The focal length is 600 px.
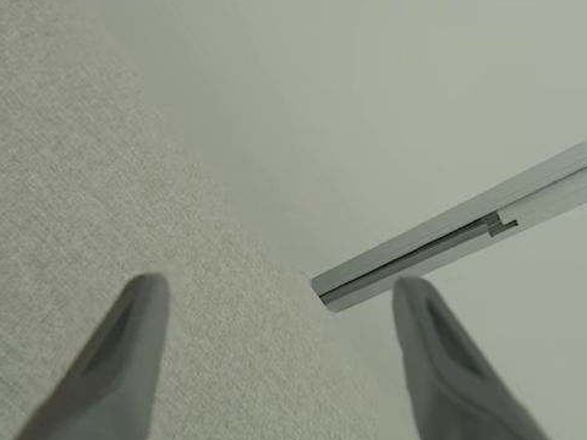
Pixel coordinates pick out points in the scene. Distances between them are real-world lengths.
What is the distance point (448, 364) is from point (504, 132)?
639 mm

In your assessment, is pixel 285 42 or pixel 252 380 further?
pixel 285 42

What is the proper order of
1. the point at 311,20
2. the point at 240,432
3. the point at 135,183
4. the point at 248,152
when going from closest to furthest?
the point at 240,432, the point at 135,183, the point at 311,20, the point at 248,152

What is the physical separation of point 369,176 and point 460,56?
0.167 meters

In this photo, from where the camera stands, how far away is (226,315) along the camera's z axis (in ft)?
1.048

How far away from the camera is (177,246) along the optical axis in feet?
1.031

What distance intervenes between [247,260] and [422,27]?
383mm

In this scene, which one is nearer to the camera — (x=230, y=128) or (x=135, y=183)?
(x=135, y=183)

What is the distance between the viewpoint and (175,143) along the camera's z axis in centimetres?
38.9

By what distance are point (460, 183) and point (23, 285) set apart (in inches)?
22.65

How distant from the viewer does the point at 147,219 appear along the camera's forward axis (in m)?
0.304

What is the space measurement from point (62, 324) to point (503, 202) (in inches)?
23.45

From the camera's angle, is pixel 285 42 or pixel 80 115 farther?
pixel 285 42

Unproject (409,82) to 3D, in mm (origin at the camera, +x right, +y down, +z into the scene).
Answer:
(127, -151, 665)

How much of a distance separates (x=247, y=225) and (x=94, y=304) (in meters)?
0.187

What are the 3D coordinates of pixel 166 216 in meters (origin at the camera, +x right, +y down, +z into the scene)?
(-0.068, -0.001, 0.323)

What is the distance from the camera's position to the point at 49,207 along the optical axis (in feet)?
0.809

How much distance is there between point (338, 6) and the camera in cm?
64.4

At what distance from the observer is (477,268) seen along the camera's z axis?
748 mm

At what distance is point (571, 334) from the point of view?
765 millimetres

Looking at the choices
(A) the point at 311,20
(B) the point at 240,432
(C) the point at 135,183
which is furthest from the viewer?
(A) the point at 311,20

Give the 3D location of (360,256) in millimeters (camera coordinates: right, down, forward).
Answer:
(86, 47, 767)

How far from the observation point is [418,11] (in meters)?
0.634
